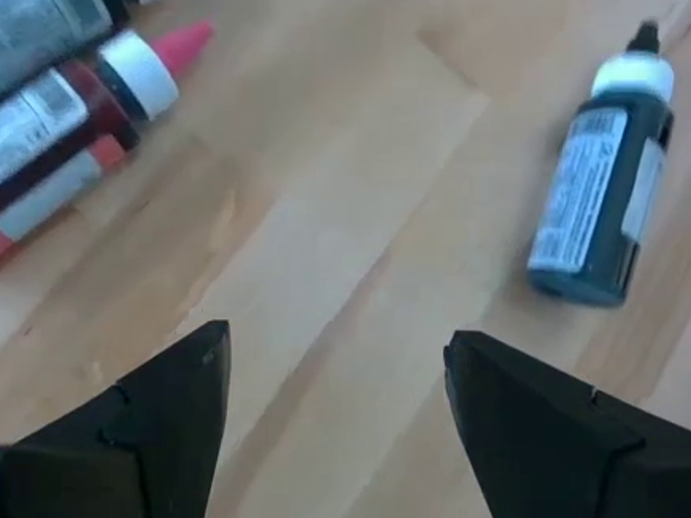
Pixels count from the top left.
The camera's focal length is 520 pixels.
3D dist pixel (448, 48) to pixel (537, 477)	7.4 inches
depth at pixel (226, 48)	7.8 inches
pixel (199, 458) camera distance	3.2 inches
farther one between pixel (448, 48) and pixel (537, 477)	pixel (448, 48)
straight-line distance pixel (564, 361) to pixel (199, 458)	6.9 inches
